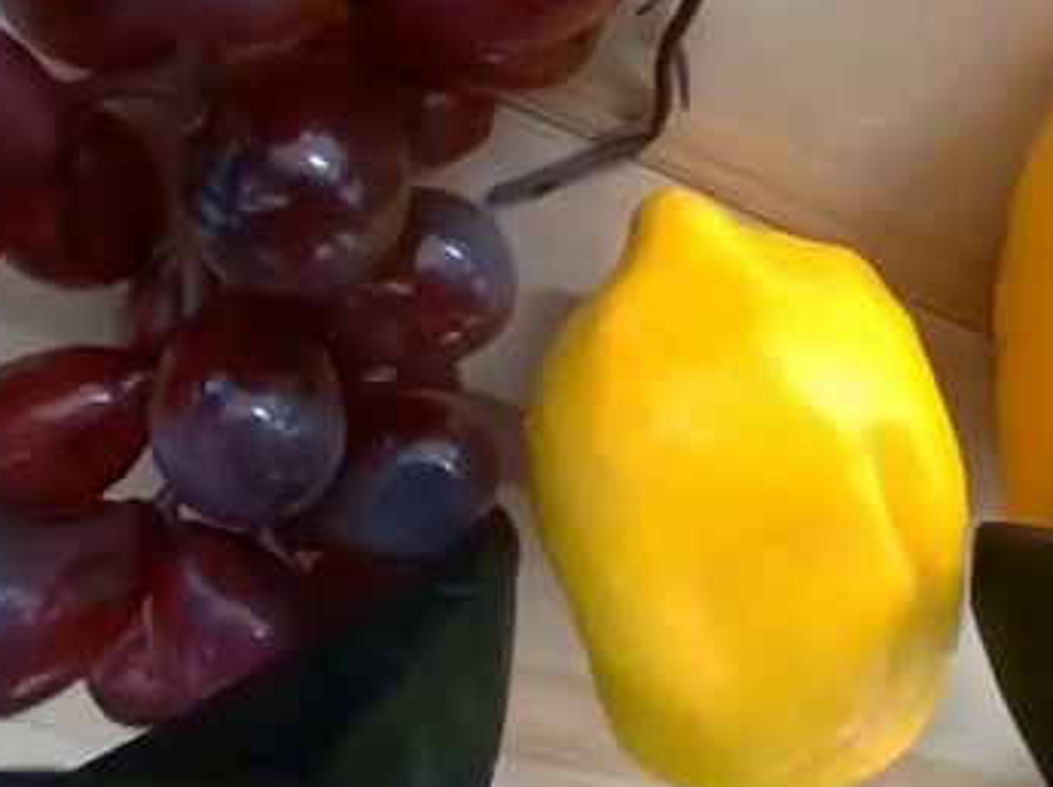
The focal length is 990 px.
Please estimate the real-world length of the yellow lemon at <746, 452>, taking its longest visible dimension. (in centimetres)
6.3
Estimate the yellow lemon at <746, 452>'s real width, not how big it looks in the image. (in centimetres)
4.1
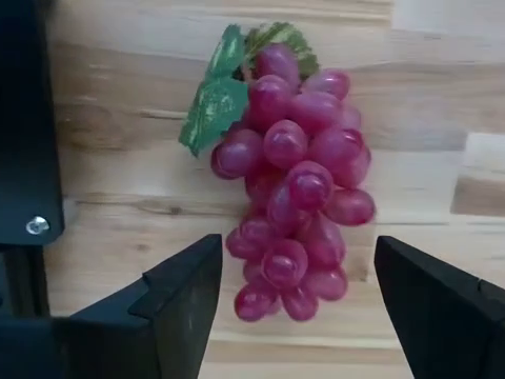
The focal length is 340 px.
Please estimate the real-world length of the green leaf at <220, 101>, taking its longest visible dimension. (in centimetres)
3.3
